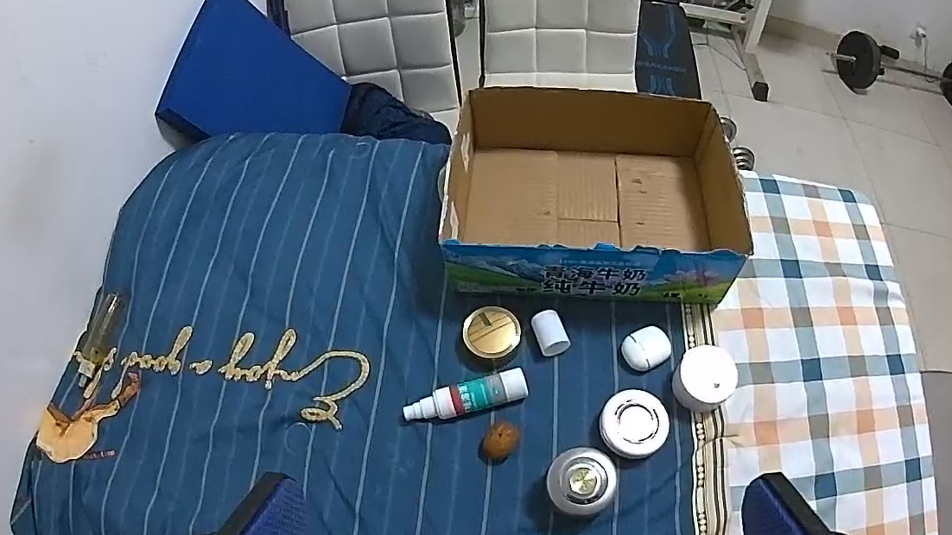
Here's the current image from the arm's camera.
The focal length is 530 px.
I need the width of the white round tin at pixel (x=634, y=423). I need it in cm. That'd be about 7.5 centimeters.
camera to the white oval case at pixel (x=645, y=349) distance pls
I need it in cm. Around 58.6 centimeters.
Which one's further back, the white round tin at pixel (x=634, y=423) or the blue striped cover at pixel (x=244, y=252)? The blue striped cover.
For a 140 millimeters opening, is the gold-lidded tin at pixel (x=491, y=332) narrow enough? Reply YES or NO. YES
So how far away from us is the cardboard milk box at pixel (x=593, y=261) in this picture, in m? Approximately 0.544 meters.
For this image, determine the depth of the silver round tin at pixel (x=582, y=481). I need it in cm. Around 50.0 centimeters.
